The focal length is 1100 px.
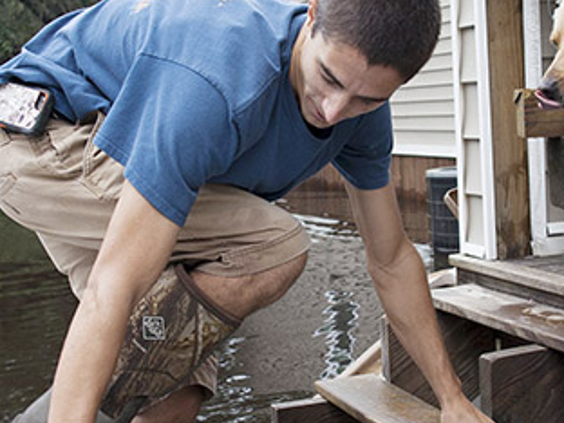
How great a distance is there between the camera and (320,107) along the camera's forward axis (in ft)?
7.45

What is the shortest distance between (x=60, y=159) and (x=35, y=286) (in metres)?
6.69

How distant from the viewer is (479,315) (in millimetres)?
3256

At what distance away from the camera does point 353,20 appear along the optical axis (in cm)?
210

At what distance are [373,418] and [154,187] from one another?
1226 mm

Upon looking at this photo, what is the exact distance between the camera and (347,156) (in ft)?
9.00

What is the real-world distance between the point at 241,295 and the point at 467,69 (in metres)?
1.84

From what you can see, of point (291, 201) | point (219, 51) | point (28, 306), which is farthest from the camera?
point (291, 201)

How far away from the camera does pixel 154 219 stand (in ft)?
6.61

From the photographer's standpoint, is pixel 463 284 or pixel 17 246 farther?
pixel 17 246

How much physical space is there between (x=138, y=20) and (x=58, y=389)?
86 cm

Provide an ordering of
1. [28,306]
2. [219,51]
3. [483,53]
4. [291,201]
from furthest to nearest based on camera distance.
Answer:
[291,201], [28,306], [483,53], [219,51]

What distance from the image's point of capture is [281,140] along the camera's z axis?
248cm

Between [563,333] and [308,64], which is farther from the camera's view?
[563,333]

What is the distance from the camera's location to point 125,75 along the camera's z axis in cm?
249

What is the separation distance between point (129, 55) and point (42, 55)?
32 cm

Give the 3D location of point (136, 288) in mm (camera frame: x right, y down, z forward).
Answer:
(-263, 140, 2004)

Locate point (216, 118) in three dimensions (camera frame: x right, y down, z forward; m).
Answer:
(-0.12, -0.18, 2.12)

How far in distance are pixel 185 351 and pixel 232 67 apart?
2.30ft

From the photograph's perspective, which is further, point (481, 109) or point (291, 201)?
point (291, 201)

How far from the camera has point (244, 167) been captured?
2.53m

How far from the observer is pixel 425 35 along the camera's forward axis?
2156 millimetres

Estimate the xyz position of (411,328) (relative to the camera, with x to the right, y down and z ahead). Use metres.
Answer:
(0.33, 0.30, 2.79)
